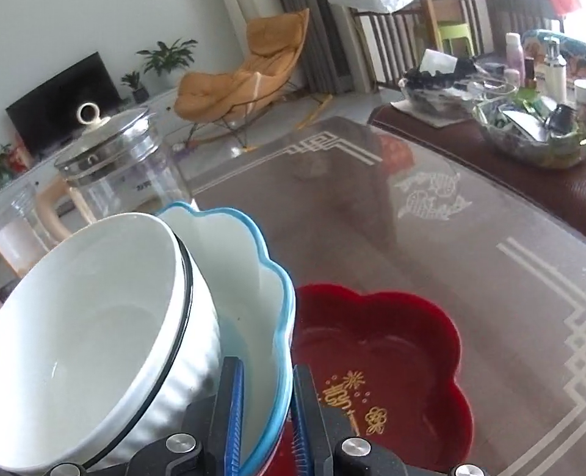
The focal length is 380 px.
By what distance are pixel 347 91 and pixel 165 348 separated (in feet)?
8.708

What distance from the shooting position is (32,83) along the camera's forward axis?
7.332ft

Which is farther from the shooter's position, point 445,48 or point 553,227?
point 445,48

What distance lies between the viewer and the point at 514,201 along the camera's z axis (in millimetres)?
367

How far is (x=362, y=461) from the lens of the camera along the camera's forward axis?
0.227 ft

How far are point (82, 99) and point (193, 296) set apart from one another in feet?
9.874

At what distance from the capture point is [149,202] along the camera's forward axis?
471 millimetres

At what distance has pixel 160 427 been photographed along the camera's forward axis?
0.091 metres

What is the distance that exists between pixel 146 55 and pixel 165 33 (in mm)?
219

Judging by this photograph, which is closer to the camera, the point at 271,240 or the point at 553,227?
the point at 553,227

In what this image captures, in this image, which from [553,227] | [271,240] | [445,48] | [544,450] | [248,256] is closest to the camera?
[248,256]

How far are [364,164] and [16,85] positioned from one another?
2988 mm

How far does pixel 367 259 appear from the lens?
36.6cm

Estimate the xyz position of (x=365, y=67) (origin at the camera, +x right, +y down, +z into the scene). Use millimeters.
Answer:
(487, -1120, 2265)

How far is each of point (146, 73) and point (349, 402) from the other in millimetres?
2933

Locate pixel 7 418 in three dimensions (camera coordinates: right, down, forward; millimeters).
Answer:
(-110, 68, 102)

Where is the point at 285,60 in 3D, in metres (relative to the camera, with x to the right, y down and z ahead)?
(-0.022, -1.010, 1.977)

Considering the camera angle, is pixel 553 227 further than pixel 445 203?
No

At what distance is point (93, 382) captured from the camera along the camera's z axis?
5.00 inches

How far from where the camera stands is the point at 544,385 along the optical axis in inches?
8.11

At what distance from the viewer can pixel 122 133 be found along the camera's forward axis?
40.7 cm

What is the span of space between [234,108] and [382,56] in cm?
101.3

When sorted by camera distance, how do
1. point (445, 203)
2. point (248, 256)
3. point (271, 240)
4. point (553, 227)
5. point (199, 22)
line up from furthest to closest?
point (199, 22)
point (271, 240)
point (445, 203)
point (553, 227)
point (248, 256)
